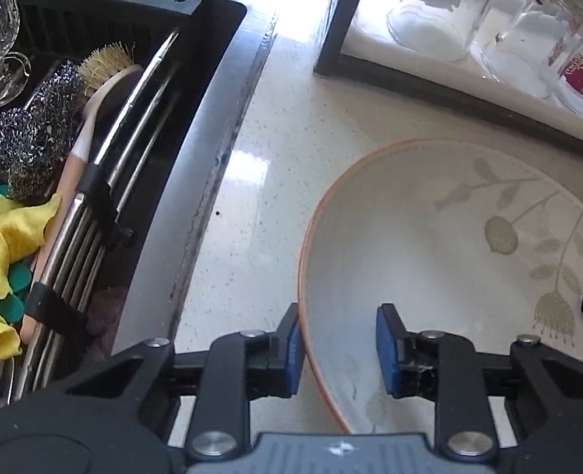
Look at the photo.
Q: Which of the two, the spot at pixel 375,32 or the spot at pixel 172,214, is further from the camera?
A: spot at pixel 375,32
Q: Measure the straight-line distance from the spot at pixel 172,214 to the spot at pixel 82,31. Report lengths in millimeters. Leave out the unit.
A: 186
Q: At what distance from the camera does the spot at pixel 82,31 appear (millimeters)? Leave out the unit.
A: 272
Q: How far away from the viewer does the spot at pixel 107,316 sit (millimeters)? Leave out the unit.
A: 256
Q: the depth at the spot at pixel 494,23 (millimeters)? Leave out the unit.
A: 289
